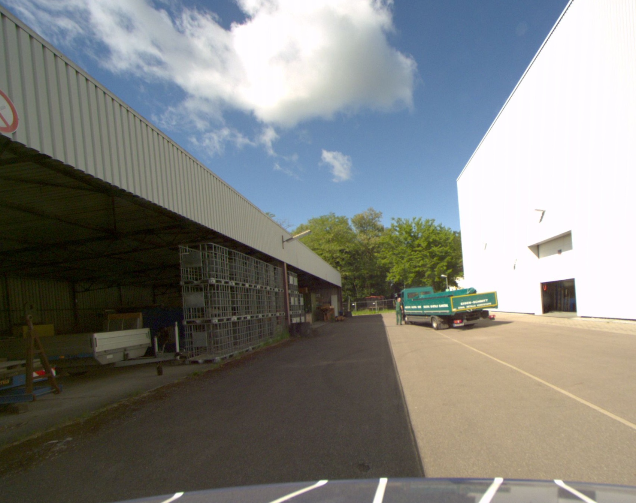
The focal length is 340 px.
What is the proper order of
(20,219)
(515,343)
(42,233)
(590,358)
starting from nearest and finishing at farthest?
1. (590,358)
2. (515,343)
3. (20,219)
4. (42,233)

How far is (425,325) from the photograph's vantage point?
22272 millimetres

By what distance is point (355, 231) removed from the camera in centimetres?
6599

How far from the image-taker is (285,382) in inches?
299

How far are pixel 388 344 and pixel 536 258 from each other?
1312cm

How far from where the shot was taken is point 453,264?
5045 cm

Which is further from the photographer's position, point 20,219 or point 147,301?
point 147,301

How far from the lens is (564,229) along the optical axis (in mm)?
15548

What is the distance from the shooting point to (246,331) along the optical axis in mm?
13685

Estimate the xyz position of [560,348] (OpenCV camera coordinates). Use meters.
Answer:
(7.09, 2.75, 8.55)

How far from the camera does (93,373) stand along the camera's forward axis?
28.3ft

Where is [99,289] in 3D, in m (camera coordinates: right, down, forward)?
(-13.12, 2.60, 24.10)

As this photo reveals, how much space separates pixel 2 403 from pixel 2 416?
0.78m

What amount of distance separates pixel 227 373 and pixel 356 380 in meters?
3.86

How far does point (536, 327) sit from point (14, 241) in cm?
2118

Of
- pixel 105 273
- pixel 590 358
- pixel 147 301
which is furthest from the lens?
pixel 147 301

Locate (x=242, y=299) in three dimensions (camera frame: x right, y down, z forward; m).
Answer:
(-2.48, 1.72, 12.45)

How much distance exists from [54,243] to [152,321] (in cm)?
754

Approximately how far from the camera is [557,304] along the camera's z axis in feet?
68.8

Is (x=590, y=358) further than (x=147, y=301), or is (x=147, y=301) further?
(x=147, y=301)

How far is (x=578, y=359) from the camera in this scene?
691 centimetres

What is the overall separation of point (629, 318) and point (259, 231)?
1498cm

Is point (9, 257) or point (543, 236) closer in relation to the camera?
point (9, 257)
